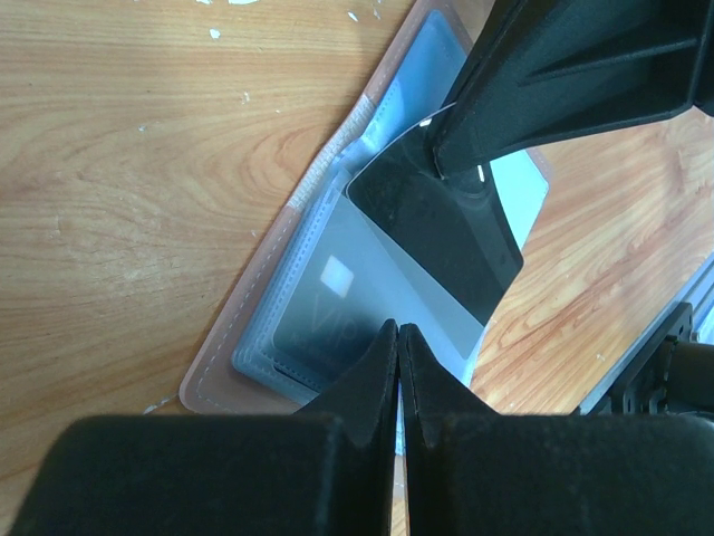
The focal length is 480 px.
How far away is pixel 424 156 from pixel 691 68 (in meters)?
0.083

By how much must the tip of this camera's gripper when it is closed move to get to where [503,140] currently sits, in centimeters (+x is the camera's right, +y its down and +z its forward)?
(3.4, -6.1, 0.4)

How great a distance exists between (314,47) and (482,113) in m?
0.053

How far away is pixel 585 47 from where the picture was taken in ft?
0.437

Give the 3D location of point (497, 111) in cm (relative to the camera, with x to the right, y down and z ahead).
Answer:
(4.3, -4.8, 14.3)

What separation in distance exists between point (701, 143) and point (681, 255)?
12.8 centimetres

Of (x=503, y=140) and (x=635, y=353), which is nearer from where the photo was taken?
(x=503, y=140)

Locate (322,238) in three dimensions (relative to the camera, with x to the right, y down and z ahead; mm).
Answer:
(-9, -8, 138)

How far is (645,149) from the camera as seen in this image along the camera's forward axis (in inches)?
13.71

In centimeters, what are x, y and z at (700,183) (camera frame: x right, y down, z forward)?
(36.4, -9.0, 47.5)

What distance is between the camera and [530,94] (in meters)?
0.142

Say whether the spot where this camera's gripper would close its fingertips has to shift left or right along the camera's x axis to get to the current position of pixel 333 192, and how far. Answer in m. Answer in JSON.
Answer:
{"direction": "left", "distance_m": 0.021}

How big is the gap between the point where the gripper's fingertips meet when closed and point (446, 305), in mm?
30

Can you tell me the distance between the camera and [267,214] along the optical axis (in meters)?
0.135

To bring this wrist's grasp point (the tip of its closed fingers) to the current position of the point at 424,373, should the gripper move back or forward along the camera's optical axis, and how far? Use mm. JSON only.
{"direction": "back", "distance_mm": 48}

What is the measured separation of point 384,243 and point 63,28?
0.093m

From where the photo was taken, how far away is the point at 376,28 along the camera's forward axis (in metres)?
0.158

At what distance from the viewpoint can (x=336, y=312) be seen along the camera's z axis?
5.53 inches

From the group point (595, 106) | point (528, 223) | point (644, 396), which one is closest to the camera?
point (595, 106)

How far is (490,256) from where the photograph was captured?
181 millimetres

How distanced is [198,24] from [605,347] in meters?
0.306

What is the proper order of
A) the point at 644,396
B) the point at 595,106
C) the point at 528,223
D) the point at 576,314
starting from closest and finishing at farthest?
the point at 595,106 < the point at 528,223 < the point at 576,314 < the point at 644,396

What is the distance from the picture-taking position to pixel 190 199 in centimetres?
12.1

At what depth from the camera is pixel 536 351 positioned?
0.246m

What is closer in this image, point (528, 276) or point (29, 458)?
point (29, 458)

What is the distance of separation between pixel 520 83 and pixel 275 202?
3.11 inches

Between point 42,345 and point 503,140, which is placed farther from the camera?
point 503,140
